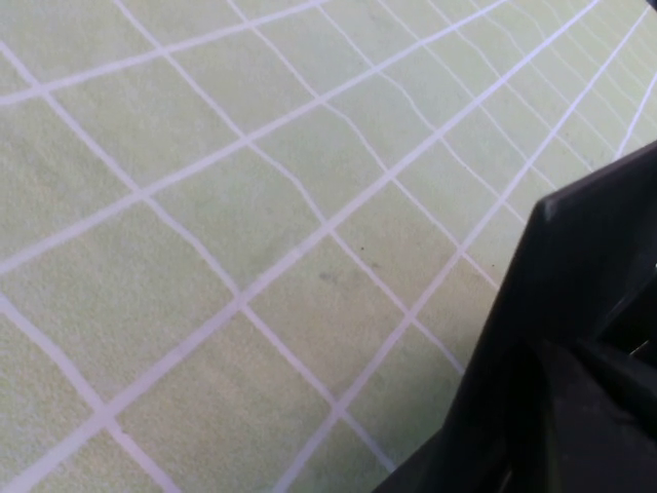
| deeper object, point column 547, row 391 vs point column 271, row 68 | point column 271, row 68 |
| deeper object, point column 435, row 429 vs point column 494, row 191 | point column 494, row 191 |
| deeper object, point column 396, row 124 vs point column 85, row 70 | point column 396, row 124 |
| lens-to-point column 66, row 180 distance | 162 mm |
